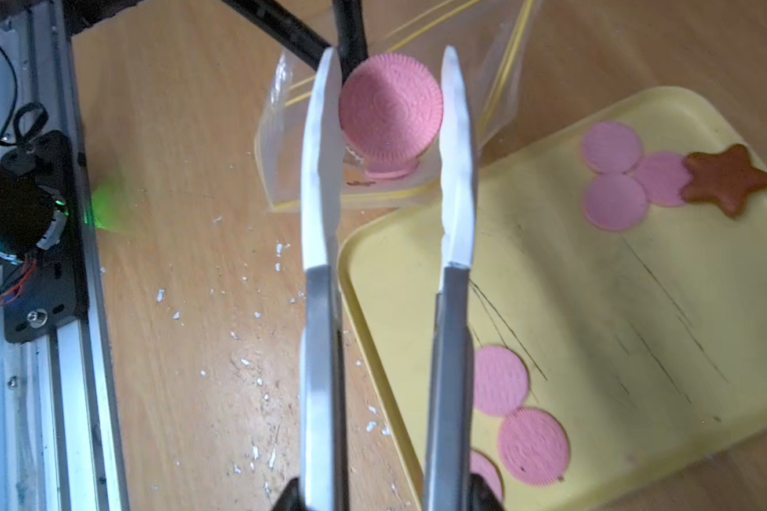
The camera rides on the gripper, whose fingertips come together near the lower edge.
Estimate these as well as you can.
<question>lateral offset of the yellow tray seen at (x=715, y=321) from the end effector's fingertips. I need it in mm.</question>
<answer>220 mm to the right, roughly.</answer>
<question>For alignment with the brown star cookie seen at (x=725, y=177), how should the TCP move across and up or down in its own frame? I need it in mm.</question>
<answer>It's 238 mm to the right and 24 mm up.</answer>
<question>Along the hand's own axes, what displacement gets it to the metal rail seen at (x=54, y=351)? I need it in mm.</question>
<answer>Using the gripper's own axes, the move from the fingertips to the metal rail seen at (x=54, y=351) is 276 mm to the left, 114 mm down and 204 mm forward.</answer>
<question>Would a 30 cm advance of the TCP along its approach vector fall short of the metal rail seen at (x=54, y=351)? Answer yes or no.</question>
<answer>No.</answer>
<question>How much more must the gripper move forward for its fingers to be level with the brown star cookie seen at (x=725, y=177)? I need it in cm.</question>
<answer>20.6 cm in the pointing direction.</answer>
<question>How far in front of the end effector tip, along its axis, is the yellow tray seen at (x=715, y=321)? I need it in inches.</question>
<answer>Close to 6.1 in.</answer>
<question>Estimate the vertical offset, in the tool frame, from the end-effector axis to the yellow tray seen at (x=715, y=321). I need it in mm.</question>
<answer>The gripper's vertical error to the yellow tray seen at (x=715, y=321), expressed in its own frame, is 51 mm down.</answer>
